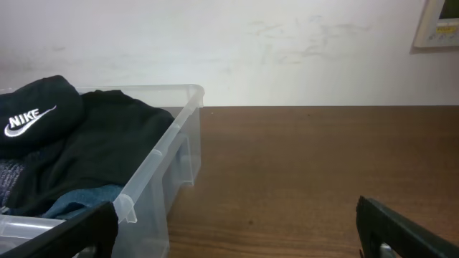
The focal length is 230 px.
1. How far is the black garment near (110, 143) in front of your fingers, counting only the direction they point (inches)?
about 6 inches
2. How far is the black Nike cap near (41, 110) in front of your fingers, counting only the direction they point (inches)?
about 6 inches
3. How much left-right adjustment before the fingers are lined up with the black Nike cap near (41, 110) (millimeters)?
204 millimeters left
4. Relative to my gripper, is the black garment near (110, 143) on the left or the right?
left
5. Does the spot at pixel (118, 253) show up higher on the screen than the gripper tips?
no
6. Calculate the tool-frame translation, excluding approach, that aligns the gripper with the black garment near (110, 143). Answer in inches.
5 inches left, then 2 inches down
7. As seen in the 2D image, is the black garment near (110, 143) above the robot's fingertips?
yes
